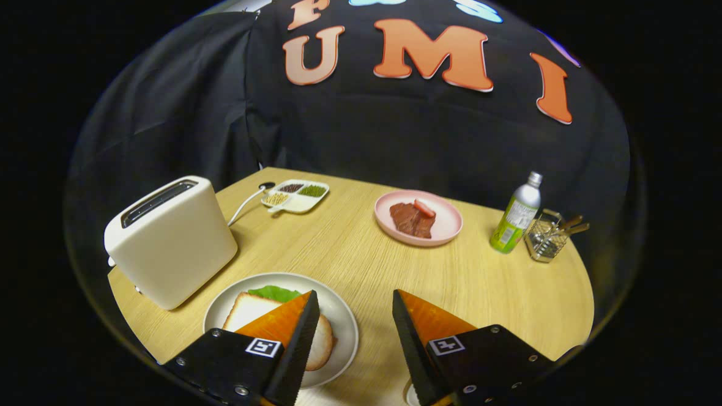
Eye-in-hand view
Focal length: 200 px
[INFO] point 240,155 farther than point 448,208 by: 0.405 m
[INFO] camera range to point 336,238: 0.386 m
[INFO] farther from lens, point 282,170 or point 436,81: Point 282,170
